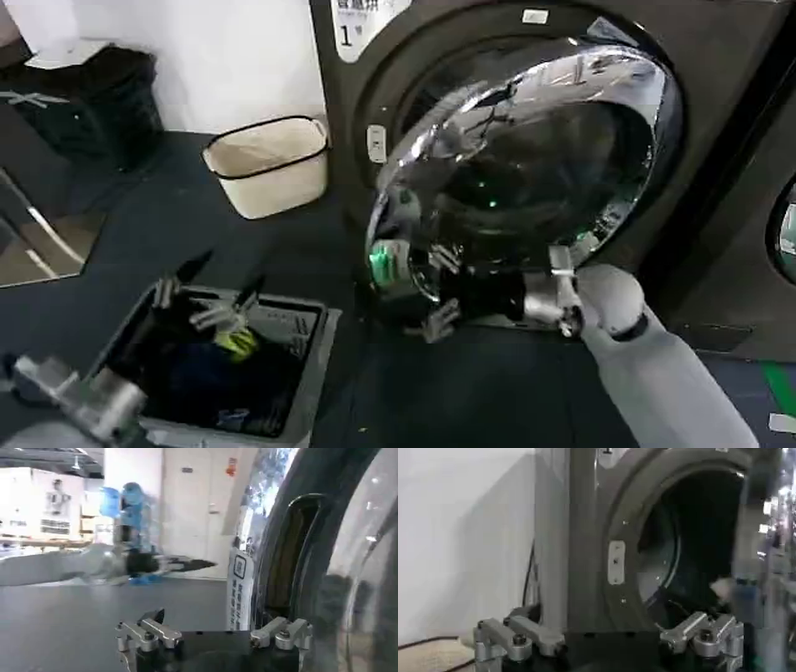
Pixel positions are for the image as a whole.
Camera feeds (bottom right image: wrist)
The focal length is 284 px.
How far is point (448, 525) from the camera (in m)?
1.085
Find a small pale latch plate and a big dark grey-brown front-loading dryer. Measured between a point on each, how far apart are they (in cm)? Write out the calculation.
Small pale latch plate: pixel (616, 562), depth ≈ 56.5 cm
Big dark grey-brown front-loading dryer: pixel (576, 509), depth ≈ 54.7 cm
Gap in the image plane ≈ 12.9 cm
Depth gap = 56.5 - 54.7 = 1.8 cm
Straight-line distance = √(gap in the image plane² + depth gap²) = √(12.9² + 1.8²) = 13.0 cm
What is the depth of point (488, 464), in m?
1.137
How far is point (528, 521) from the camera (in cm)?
119.1
